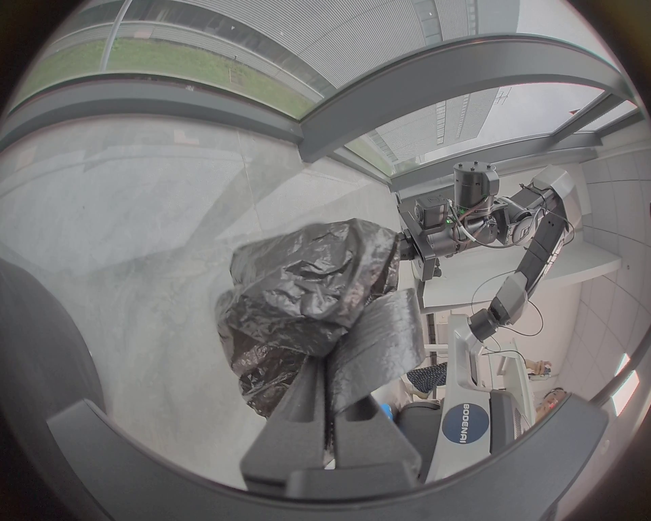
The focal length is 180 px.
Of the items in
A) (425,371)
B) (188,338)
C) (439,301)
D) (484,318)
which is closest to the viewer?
(188,338)

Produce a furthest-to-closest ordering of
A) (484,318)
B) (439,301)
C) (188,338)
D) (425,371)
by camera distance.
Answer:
1. (439,301)
2. (425,371)
3. (484,318)
4. (188,338)

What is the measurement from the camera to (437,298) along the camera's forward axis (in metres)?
1.847

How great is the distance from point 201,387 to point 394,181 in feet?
6.844

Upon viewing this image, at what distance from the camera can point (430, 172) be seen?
1.482m

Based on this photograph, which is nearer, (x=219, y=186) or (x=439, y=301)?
(x=219, y=186)

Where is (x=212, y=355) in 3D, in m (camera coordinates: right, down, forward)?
(-0.219, 0.181, 0.272)

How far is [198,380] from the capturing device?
238 millimetres

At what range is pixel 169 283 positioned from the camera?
238 mm

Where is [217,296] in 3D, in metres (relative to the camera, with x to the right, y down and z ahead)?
(-0.215, 0.069, 0.306)

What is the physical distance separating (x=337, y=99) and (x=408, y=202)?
177.3 cm

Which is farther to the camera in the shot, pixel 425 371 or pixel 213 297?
pixel 425 371

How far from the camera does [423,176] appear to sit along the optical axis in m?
1.547

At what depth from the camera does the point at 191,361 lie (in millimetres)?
240

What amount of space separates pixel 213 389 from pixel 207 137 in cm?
54.1

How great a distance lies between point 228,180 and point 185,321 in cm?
30.7

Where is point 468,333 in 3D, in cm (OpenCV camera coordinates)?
(38.0, 19.4, 36.9)

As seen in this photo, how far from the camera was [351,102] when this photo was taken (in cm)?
41.7

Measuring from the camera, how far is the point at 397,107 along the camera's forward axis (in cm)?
37.9

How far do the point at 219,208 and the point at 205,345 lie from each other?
275mm

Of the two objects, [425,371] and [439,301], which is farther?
[439,301]

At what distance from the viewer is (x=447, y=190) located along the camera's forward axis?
161.1 cm

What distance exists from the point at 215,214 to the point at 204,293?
16.2 centimetres
